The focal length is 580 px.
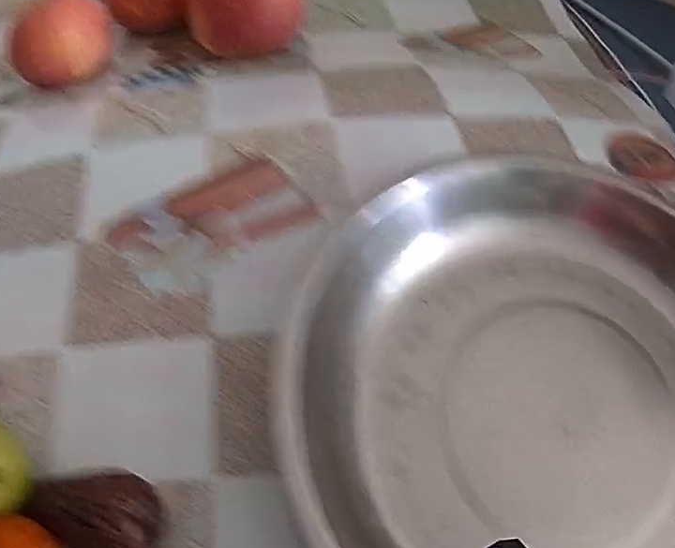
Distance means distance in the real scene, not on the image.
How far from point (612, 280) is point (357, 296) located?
129 millimetres

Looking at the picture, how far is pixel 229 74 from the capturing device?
1.133 ft

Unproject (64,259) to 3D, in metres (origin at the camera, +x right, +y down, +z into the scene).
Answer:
(-0.131, -0.010, 0.257)

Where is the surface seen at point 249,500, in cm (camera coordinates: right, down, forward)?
(-3.0, 8.1, 19.2)

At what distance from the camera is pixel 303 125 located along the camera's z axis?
30.6 cm

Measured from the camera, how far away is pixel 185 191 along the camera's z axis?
278 mm

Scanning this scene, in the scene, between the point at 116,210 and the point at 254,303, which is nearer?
the point at 254,303

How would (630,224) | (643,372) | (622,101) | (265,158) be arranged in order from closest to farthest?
(643,372) → (630,224) → (265,158) → (622,101)

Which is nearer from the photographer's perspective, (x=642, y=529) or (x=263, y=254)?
(x=642, y=529)

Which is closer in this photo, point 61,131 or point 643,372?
point 643,372

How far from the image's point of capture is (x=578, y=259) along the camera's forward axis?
0.262m

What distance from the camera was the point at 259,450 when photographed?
20.5cm

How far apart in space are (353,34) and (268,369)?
0.270 m

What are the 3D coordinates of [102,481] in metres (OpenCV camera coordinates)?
(-0.077, 0.068, 0.170)

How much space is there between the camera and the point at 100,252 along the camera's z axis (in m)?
0.259

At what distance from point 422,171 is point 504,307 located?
0.068 metres

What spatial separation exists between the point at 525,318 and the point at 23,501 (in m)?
0.215

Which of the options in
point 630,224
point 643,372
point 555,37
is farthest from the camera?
point 555,37

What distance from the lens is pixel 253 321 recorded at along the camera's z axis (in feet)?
0.782

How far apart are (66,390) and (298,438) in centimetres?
10.9

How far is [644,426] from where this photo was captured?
0.215 m

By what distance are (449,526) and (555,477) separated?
4.8 centimetres

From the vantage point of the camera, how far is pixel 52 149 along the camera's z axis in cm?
30.2
